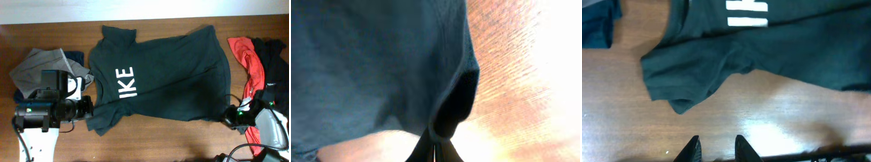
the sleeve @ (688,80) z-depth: 277 mm
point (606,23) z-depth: 242 mm
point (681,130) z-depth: 321 mm
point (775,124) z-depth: 385 mm
